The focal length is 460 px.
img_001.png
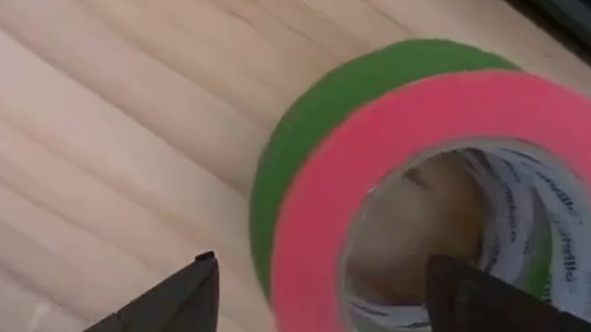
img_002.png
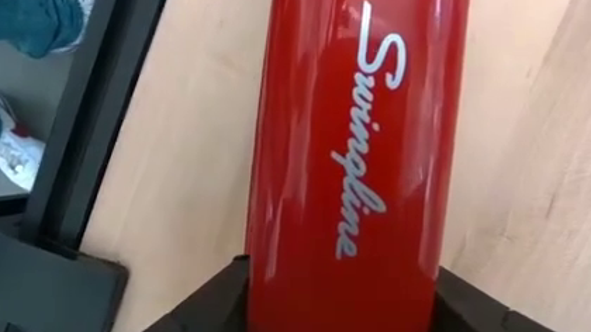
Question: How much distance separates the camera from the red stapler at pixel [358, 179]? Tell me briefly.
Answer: Estimated at 6.7 centimeters.

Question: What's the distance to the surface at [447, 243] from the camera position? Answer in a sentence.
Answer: The surface at [447, 243] sits about 12.4 centimeters away.

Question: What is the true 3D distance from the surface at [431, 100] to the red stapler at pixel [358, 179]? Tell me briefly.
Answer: Around 1.6 centimeters, point to point.

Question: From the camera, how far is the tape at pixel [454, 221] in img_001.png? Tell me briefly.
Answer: Around 20.7 centimeters.

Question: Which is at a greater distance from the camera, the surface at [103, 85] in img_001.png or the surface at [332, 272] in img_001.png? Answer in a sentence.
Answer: The surface at [103, 85] in img_001.png is farther.

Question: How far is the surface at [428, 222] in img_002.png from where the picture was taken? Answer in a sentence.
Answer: It's 7.1 centimeters away.

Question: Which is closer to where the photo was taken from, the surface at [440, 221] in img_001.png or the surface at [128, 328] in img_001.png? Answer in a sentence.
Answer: The nearer one is the surface at [128, 328] in img_001.png.

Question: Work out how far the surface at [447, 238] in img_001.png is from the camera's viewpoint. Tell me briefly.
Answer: Depth: 20.7 centimeters.

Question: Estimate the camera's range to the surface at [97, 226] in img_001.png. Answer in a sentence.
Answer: I'd say 19.9 centimeters.

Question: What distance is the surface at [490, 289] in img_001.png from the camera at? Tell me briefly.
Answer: Roughly 8.4 centimeters from the viewpoint.

